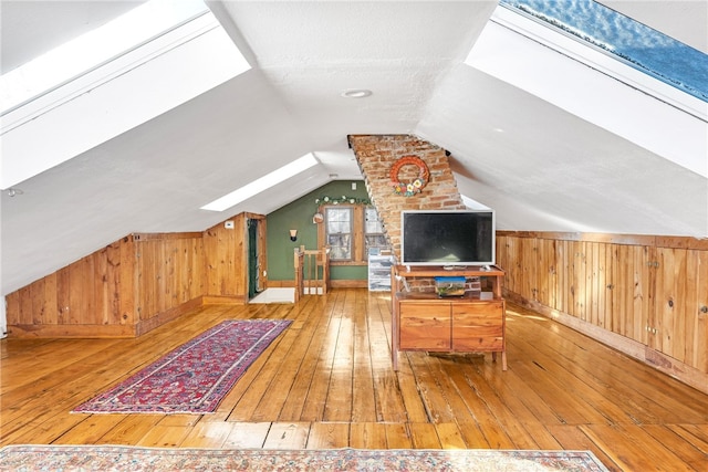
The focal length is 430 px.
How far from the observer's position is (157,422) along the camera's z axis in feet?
9.05

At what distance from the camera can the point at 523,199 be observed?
476 centimetres

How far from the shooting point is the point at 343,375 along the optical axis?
364cm

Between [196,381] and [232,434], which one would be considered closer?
[232,434]

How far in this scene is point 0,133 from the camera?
2.18m

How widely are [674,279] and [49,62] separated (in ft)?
14.8

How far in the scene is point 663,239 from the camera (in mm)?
3646

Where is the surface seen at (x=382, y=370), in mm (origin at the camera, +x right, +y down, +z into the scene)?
(245, 1173, 3752)

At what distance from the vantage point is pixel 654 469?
2.21m

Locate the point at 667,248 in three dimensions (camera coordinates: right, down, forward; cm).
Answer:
(263, 10, 362)

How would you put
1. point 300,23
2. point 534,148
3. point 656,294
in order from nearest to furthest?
point 300,23, point 534,148, point 656,294

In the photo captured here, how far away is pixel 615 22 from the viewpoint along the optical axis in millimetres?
1938

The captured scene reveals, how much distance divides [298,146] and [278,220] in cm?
462

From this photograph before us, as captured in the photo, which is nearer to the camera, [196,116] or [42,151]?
[42,151]

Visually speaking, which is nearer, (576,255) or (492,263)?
(492,263)

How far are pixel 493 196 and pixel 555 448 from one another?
11.8 feet

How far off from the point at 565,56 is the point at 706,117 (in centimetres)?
71

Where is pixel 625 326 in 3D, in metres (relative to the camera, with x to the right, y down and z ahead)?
(2.63, 0.88, 4.19)

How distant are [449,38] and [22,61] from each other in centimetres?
201

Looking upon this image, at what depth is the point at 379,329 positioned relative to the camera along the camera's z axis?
5250mm

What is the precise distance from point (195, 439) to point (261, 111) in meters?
2.27

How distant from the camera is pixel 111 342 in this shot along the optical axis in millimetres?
4754

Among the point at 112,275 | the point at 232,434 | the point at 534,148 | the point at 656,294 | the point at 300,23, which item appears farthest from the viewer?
the point at 112,275
